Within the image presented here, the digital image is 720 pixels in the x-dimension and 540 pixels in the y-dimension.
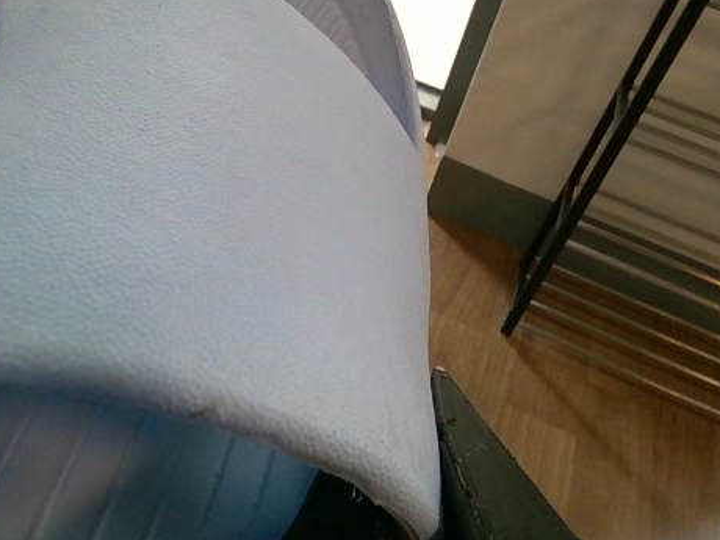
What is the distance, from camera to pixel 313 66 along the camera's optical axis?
94 mm

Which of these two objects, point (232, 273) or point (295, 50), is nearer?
point (232, 273)

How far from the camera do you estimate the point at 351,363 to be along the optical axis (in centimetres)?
6.7

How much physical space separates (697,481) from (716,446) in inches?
3.06

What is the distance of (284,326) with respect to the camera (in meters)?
0.062

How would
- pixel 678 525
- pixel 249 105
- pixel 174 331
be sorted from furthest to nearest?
pixel 678 525 > pixel 249 105 > pixel 174 331

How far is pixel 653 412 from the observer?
843mm

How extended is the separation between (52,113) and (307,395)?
40 millimetres

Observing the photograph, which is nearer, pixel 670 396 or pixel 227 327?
pixel 227 327

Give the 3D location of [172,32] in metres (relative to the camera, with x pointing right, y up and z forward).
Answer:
(-0.024, 0.030, 0.078)

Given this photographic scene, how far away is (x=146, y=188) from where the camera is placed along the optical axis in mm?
62

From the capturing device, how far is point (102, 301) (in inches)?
2.18

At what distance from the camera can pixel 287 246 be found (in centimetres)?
6.7

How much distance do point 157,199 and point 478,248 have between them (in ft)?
3.221

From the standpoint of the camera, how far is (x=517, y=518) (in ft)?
0.222

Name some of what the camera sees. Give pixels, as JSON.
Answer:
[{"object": "shoe rack", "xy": [702, 244]}]

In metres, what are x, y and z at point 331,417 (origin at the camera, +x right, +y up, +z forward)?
(-0.003, -0.014, 0.062)
